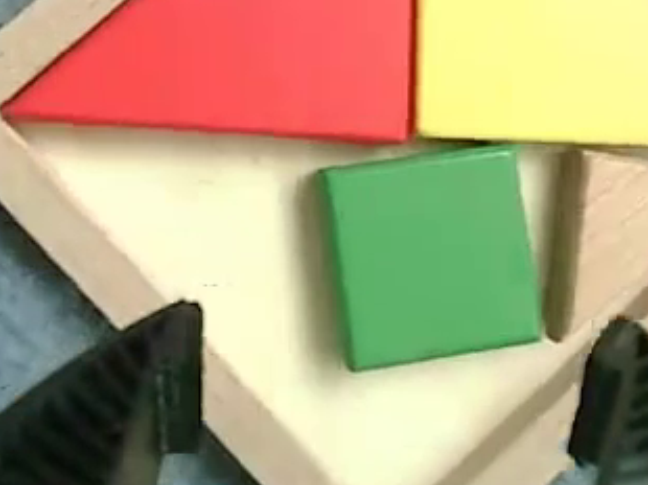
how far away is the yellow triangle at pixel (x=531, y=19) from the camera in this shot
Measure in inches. around 6.6 inches
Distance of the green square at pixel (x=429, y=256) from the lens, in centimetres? around 16.4 centimetres
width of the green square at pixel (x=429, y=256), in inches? around 1.4 inches
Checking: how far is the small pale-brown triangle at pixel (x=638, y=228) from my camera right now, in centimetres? around 17.1 centimetres
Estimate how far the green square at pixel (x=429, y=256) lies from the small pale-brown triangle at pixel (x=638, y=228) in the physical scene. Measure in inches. around 1.6 inches
